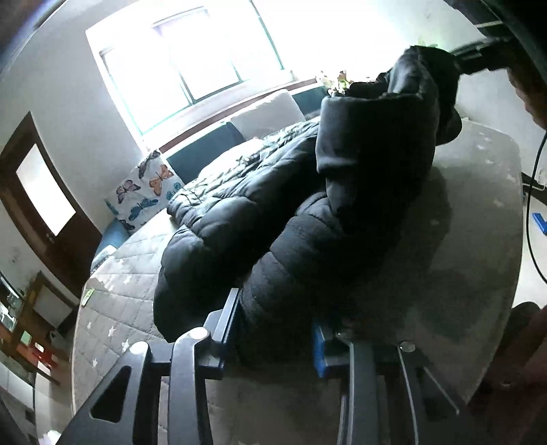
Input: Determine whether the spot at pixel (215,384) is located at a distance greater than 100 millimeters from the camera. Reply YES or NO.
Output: YES.
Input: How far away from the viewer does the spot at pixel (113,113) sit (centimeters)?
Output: 103.4 centimeters.
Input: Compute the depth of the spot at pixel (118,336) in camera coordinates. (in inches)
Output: 9.0 inches.
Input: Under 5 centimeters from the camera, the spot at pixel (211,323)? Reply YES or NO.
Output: NO.
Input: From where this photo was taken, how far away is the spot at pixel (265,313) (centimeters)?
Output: 10.7 centimeters.
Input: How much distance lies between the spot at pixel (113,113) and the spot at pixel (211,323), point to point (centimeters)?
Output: 180.4 centimeters.
